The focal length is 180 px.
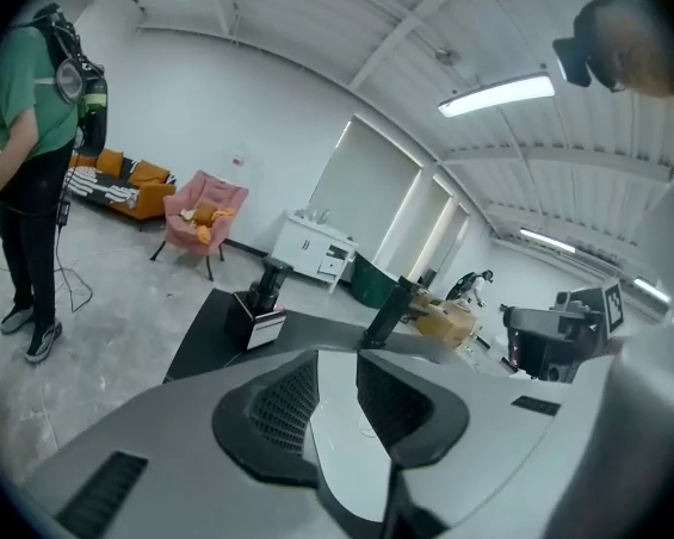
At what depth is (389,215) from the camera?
321.8 cm

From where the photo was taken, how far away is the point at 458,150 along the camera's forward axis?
2351 mm

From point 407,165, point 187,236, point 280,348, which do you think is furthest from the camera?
point 407,165

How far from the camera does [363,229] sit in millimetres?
3175

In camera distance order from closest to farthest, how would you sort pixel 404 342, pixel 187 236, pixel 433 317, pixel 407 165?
pixel 404 342
pixel 187 236
pixel 433 317
pixel 407 165

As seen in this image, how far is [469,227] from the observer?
371.1 centimetres

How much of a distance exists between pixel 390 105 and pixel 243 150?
2255mm

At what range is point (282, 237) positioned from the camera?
2.194 m

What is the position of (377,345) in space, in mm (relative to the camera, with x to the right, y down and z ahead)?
(105, 200, 447)

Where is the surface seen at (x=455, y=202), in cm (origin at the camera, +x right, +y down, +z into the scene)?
(261.8, -147.0, 337.3)

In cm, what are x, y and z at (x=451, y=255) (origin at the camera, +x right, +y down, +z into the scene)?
(283.4, -31.5, 397.9)

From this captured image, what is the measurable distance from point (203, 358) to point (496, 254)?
5.950m

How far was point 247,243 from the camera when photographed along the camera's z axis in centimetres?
257.8

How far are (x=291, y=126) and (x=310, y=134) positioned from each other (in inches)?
11.68

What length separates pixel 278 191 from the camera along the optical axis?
7.946ft

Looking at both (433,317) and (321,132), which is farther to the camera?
(433,317)

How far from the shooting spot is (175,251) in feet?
5.351

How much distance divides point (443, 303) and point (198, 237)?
3.549m

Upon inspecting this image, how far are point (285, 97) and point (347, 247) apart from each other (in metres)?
2.396

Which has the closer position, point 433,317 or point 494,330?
point 433,317

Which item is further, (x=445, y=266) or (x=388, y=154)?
(x=445, y=266)

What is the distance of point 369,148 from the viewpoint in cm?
257.1

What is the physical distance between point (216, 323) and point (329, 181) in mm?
2785
